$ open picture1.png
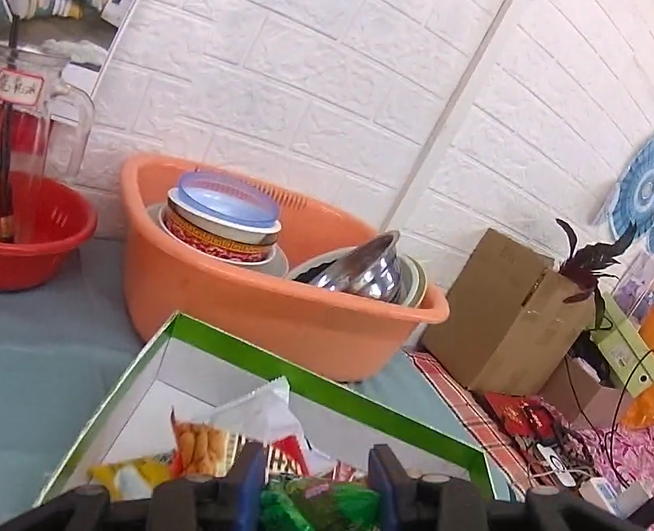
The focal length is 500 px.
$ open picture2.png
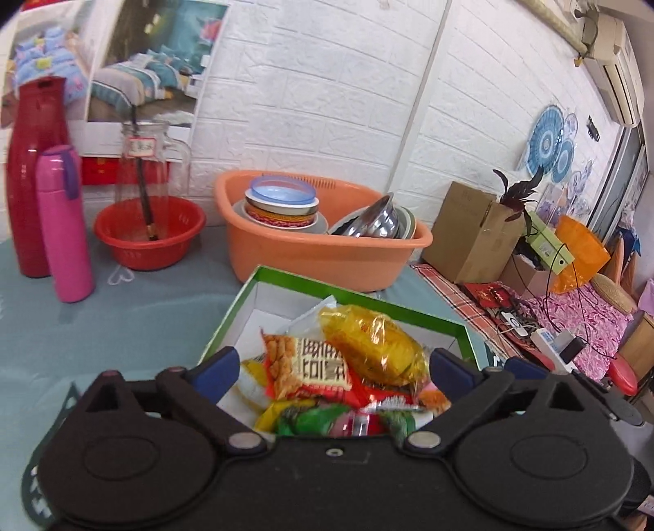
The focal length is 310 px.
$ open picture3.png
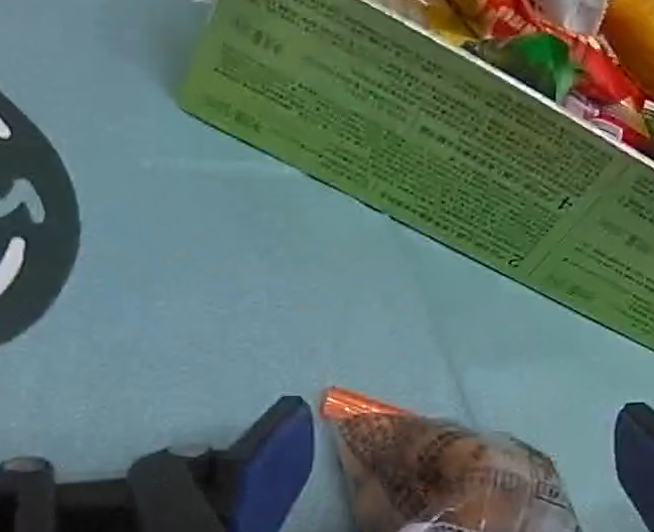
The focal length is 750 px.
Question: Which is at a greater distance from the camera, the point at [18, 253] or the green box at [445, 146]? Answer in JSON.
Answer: {"answer": "green box at [445, 146]"}

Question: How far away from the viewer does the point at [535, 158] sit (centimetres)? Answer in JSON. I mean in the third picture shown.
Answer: {"answer_cm": 22.3}

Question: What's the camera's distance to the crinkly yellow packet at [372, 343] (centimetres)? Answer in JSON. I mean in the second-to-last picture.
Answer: {"answer_cm": 25.1}

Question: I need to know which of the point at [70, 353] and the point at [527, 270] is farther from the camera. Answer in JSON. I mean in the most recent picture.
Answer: {"answer": "point at [527, 270]"}

